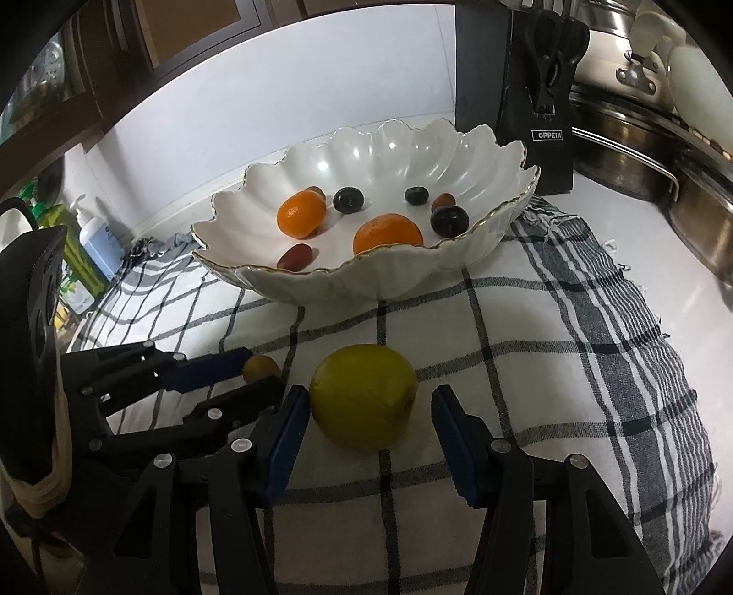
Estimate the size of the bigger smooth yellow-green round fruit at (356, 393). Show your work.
True span ≈ 4.3 cm
Opposite edges: (311, 380), (411, 410)
Apparent span = √((411 − 311)² + (410 − 380)²) = 104 px
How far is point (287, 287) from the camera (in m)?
0.14
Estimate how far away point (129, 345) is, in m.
0.13
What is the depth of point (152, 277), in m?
0.32
